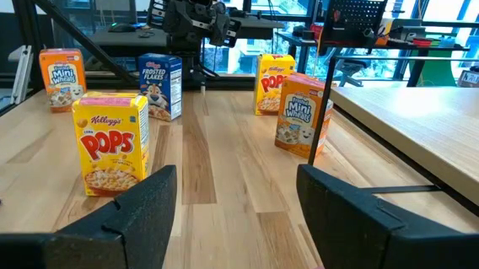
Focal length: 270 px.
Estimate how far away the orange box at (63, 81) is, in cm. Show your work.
Real size ≈ 12.4 cm
Edge pixels: (59, 49), (67, 110)
Apparent size = sqrt((67 - 59)^2 + (110 - 49)^2) = 62 px
Depth = focal length * real size / apparent size = 270 * 12.4 / 62 = 54.0 cm
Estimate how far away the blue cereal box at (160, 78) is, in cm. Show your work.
Real size ≈ 12.8 cm
Edge pixels: (160, 54), (160, 119)
Apparent size = 119 - 54 = 65 px
Depth = focal length * real size / apparent size = 270 * 12.8 / 65 = 53.2 cm
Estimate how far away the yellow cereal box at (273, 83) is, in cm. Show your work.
Real size ≈ 12.9 cm
Edge pixels: (270, 114), (277, 54)
Apparent size = sqrt((277 - 270)^2 + (114 - 54)^2) = 60 px
Depth = focal length * real size / apparent size = 270 * 12.9 / 60 = 58.0 cm
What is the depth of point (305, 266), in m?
0.264
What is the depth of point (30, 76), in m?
0.682
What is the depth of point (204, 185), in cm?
37.2
